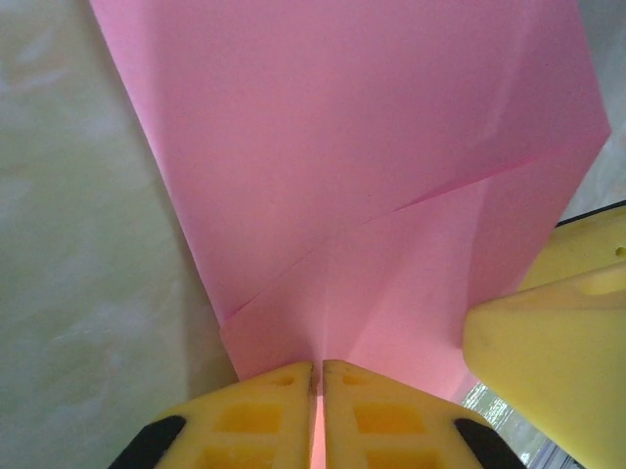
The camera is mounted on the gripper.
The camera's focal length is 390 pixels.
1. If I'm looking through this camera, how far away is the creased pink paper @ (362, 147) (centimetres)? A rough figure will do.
about 9 centimetres
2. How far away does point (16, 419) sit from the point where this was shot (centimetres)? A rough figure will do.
about 6 centimetres
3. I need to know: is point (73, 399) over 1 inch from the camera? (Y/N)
Y
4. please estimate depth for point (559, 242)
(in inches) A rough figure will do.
about 5 inches
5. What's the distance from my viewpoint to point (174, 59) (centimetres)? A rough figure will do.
about 6 centimetres
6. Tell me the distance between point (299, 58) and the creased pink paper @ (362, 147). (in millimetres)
about 24 millimetres
